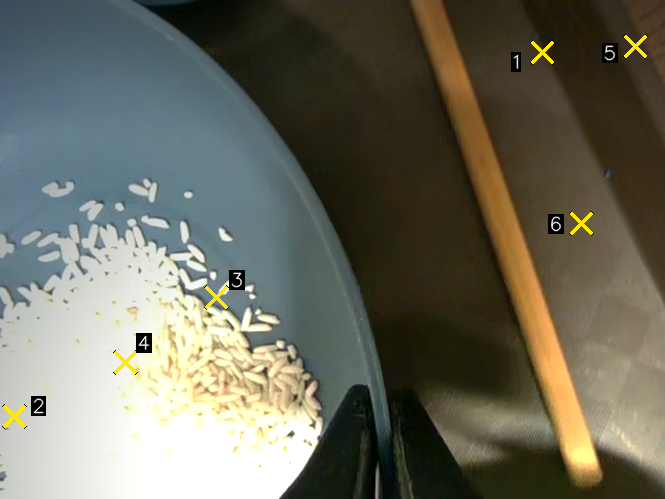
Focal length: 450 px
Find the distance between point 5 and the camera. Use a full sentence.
From the look of it, point 5 is 4.0 inches from the camera.

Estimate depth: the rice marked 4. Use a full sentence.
Looking through the camera, the rice marked 4 is about 5.6 inches away.

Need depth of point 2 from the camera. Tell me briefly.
The camera is separated from point 2 by 6.1 inches.

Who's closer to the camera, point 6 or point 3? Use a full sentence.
Comparing point 6 with point 3, the nearer to the camera is point 6.

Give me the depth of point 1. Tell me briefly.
The z-distance from the camera to point 1 is 4.1 inches.

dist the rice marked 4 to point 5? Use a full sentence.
The Euclidean distance from the rice marked 4 to point 5 measures 6.4 inches.

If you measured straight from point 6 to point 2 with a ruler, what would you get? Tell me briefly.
Straight-line distance, point 6 to point 2: 7.1 inches.

